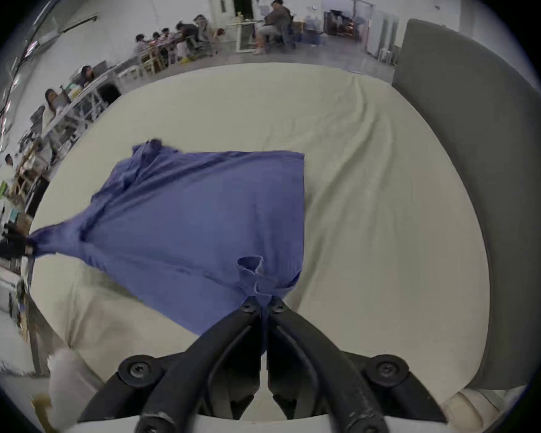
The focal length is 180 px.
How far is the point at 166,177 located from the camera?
0.256 metres

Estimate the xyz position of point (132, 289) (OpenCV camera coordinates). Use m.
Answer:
(-0.241, 0.126, 0.225)

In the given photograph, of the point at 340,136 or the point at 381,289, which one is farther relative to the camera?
the point at 340,136

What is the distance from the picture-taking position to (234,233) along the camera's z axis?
0.679 feet

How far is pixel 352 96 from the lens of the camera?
0.512 meters

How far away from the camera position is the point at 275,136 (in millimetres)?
382

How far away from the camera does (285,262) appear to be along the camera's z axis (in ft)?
0.703

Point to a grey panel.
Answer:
[478,177]

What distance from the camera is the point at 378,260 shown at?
0.822 ft

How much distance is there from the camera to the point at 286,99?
1.567 feet

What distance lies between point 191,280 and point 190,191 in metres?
0.127

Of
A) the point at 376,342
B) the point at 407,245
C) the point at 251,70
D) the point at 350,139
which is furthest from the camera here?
the point at 251,70

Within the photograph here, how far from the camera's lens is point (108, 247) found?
20.4 centimetres

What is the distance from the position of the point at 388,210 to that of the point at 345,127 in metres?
0.252

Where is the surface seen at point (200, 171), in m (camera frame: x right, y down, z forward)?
(-0.112, -0.073, 0.262)

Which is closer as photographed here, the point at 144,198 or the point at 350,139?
the point at 144,198

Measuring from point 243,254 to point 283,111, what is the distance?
42.1 centimetres

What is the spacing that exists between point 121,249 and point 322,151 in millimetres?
428
